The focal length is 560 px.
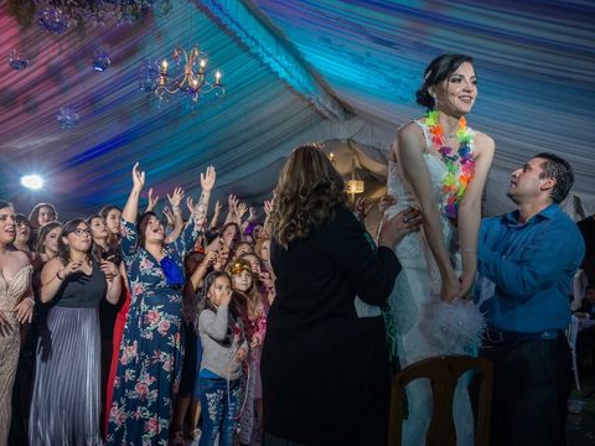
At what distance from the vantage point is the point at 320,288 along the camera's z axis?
69.4 inches

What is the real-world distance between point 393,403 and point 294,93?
6418 millimetres

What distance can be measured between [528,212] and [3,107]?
5.19 meters

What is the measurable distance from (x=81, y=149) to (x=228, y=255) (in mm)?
3506

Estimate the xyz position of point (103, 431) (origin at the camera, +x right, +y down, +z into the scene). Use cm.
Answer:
(-139, 150, 398)

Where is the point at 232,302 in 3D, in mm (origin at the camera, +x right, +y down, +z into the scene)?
(-450, 551, 3841)

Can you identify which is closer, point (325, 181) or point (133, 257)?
point (325, 181)

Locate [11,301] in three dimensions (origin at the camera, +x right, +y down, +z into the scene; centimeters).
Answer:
(-159, 44, 306)

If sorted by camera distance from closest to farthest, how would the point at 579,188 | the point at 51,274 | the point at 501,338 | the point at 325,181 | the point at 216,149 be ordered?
the point at 325,181, the point at 501,338, the point at 51,274, the point at 579,188, the point at 216,149

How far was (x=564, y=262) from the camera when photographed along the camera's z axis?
7.38ft

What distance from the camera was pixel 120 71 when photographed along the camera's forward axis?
5.58m

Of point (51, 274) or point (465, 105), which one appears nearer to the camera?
point (465, 105)

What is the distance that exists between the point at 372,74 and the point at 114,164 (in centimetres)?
395

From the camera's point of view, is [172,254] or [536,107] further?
[536,107]

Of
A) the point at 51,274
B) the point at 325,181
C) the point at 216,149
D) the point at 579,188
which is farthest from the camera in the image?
the point at 216,149

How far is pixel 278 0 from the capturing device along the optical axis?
464 centimetres

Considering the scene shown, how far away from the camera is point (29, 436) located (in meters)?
3.65

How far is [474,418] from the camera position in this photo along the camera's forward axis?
217 cm

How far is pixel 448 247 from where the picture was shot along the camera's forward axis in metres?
2.03

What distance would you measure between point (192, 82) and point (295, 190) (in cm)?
329

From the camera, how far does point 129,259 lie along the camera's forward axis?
12.4 feet

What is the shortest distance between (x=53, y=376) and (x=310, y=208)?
2680 millimetres

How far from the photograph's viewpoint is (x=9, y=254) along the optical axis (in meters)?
3.13
